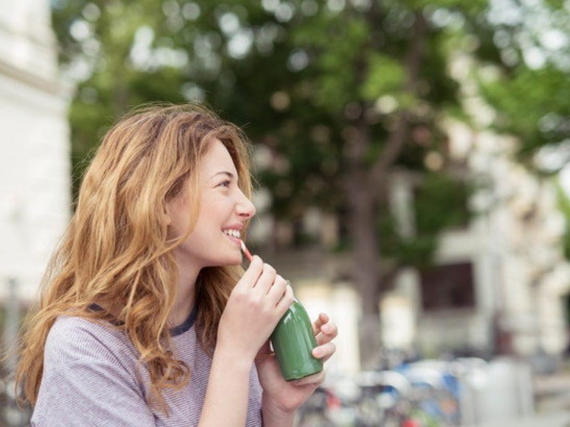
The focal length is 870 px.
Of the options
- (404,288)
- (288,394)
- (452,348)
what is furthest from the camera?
(404,288)

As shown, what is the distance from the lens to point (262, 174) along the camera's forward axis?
80.3ft

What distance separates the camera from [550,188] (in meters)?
53.8

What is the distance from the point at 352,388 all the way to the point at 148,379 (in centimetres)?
795

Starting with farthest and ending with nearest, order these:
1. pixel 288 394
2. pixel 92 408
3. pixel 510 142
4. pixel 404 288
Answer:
pixel 404 288 > pixel 510 142 > pixel 288 394 > pixel 92 408

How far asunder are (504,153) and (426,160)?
9338 millimetres

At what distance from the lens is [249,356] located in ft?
4.84

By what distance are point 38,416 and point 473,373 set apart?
11342 millimetres

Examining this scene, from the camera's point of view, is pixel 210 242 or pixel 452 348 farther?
pixel 452 348

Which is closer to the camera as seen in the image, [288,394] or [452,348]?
[288,394]

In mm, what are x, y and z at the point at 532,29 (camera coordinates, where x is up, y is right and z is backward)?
(3156, 4239, -14955)

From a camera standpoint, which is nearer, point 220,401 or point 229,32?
point 220,401

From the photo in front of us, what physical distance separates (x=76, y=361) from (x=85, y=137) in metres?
24.3

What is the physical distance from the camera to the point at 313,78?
74.4 ft

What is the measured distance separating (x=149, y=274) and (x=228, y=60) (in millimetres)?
21851

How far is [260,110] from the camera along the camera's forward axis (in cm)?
2345

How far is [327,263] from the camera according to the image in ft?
110

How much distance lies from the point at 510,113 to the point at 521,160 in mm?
931

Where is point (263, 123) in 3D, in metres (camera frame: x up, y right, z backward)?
(2.43, -0.58, -23.61)

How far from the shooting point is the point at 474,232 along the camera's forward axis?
1275 inches

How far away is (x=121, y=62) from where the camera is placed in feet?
71.6

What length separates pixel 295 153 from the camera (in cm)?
2341

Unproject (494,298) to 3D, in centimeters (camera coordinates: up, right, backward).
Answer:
(-317, 782, -3261)
